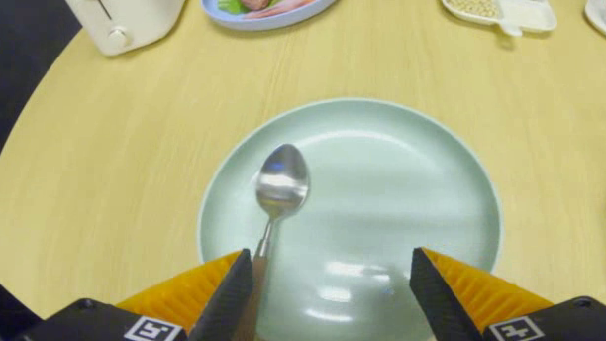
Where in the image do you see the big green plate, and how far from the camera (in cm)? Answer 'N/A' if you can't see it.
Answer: 411,151, 23.3 cm
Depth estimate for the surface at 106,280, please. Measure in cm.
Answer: 22.0 cm
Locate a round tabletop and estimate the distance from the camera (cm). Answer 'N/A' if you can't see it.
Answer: 113,151, 29.1 cm
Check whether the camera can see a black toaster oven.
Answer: no
